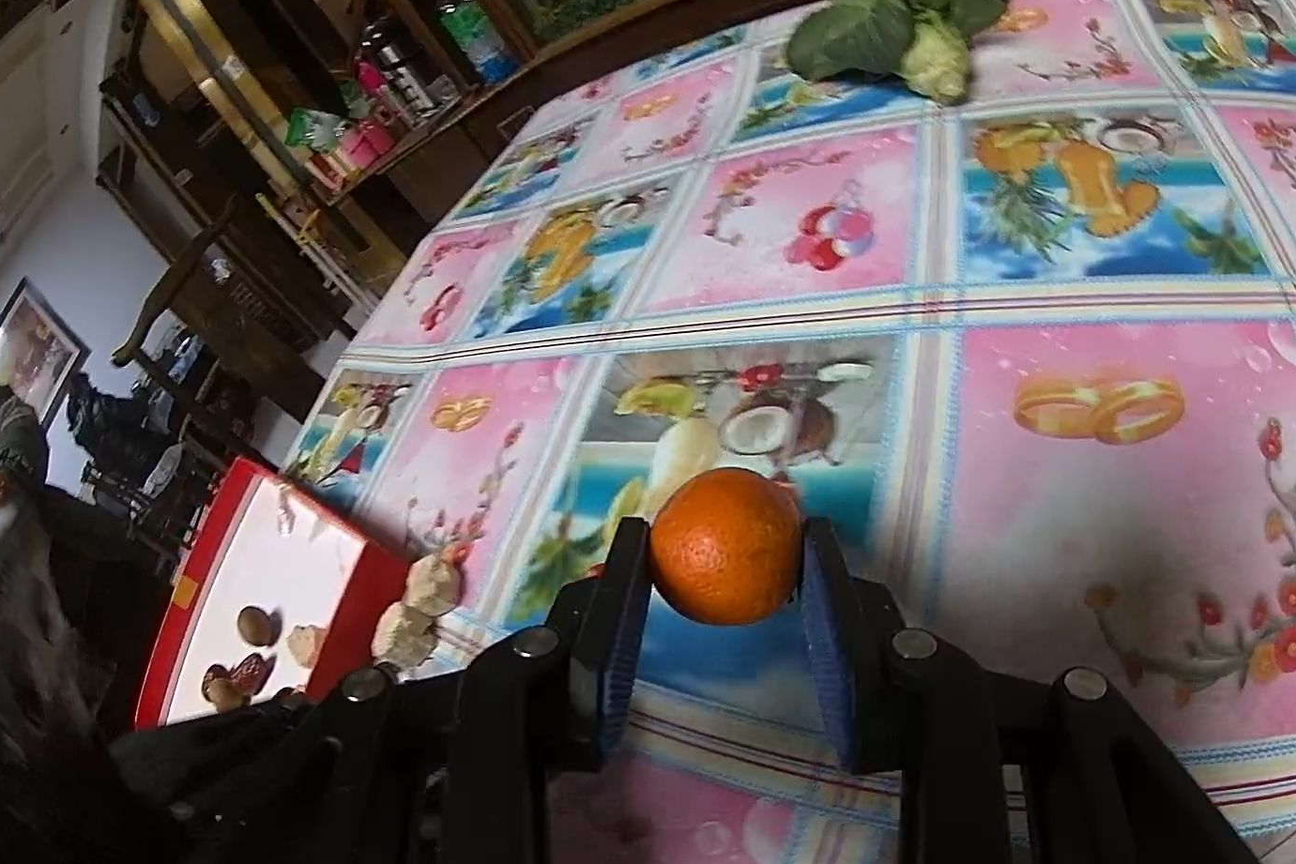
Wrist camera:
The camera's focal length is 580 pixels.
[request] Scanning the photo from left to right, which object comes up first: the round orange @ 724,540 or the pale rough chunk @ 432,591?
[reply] The pale rough chunk.
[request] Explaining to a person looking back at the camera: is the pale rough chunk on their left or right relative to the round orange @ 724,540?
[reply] Right.
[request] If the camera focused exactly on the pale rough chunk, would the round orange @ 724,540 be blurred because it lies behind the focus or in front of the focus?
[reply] In front of the focus.
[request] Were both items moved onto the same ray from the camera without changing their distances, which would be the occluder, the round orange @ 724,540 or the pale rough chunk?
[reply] The round orange.
